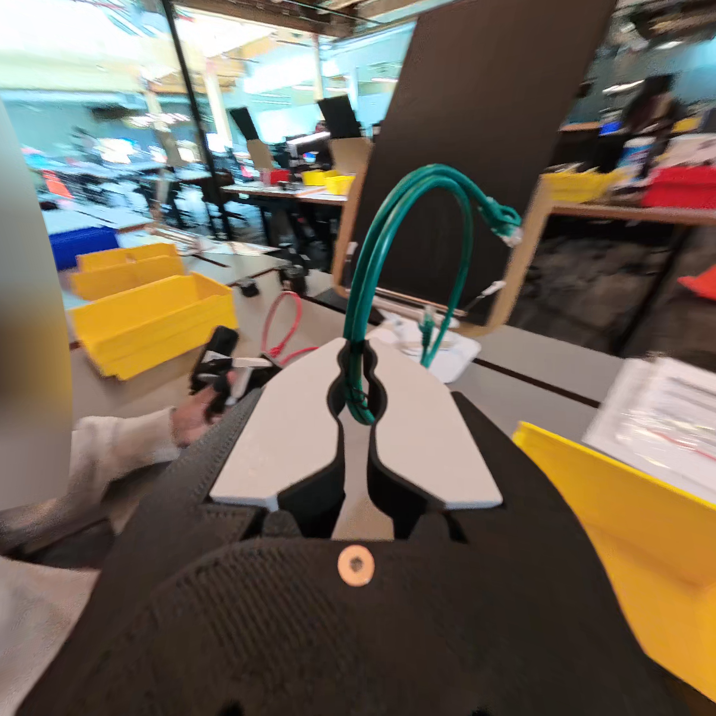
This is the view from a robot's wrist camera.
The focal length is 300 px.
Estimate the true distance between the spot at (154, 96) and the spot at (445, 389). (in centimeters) 721.2
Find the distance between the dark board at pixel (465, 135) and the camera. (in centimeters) 44.3
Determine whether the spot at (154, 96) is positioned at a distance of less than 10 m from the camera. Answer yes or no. yes
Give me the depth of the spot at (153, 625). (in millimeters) 43
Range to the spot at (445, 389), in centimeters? 9.8
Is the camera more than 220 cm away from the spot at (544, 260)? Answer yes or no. yes
